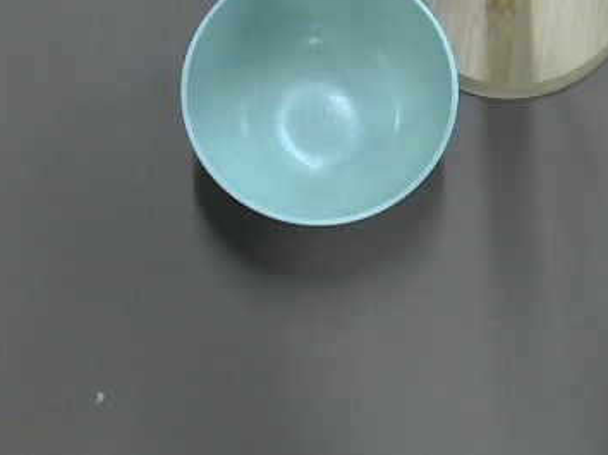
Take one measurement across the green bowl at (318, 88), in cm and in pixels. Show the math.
Actual size ≈ 13.4 cm
Edges: (181, 93), (457, 93)
Apparent size = 457 - 181 = 276 px
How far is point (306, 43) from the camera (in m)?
0.43
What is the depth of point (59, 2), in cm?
45.3
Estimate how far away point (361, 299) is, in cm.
42.6
